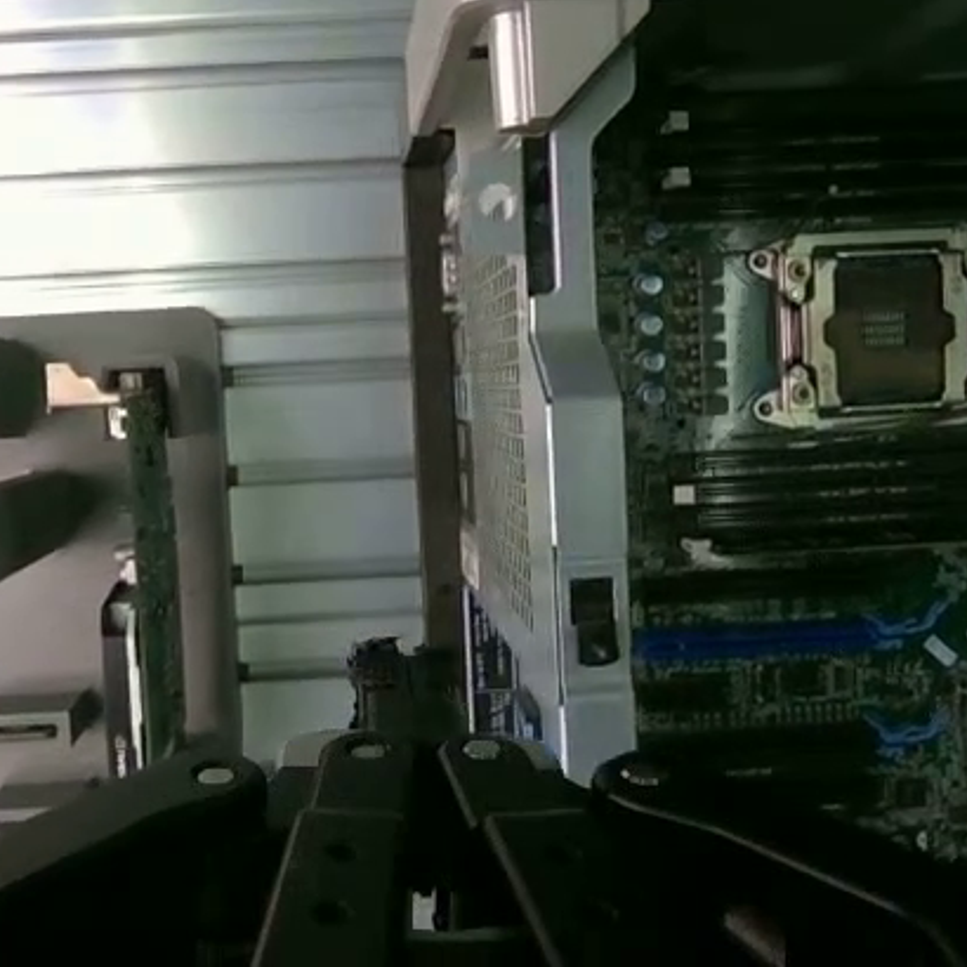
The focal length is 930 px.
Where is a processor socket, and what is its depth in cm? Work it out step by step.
Location: (883, 312)
Endpoints: (877, 231), (883, 424)
Apparent span = sqrt((883 - 877)^2 + (424 - 231)^2) = 193 px
Actual span ≈ 7.3 cm
Distance = focal length * actual span / apparent span = 930 * 7.3 / 193 = 35.2 cm
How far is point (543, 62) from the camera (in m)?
0.203
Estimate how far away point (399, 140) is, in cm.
36.3
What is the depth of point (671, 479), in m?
0.344
